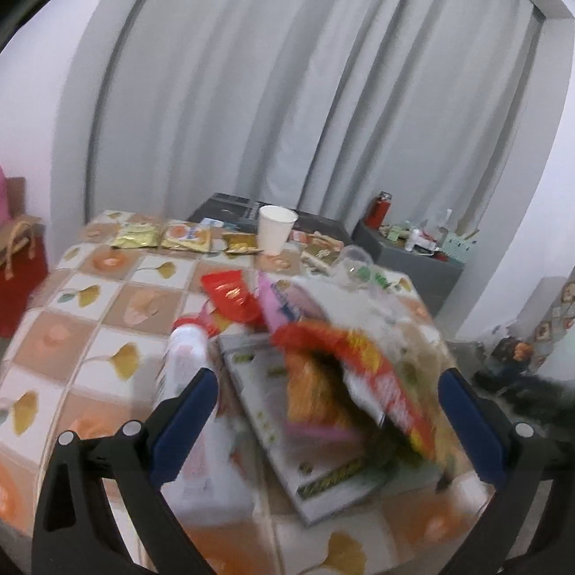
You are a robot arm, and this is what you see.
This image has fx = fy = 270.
**If this photo were mirrored horizontally, which would appear on the left, the white bottle at pixel x=183, y=354 or the white paper cup?**
The white paper cup

**If you listed the objects in the order a Hebrew reader scans a line, which comes first, the white paper cup or the white bottle at pixel x=183, y=354?**
The white paper cup

**Would the camera flash's light be weaker by the time it reached the white bottle at pixel x=183, y=354 than at the white paper cup?**
No

**If a photographer sorted just the white bottle at pixel x=183, y=354 and the white paper cup into near and far layers, would the white bottle at pixel x=183, y=354 go in the foreground or the background?**
The foreground

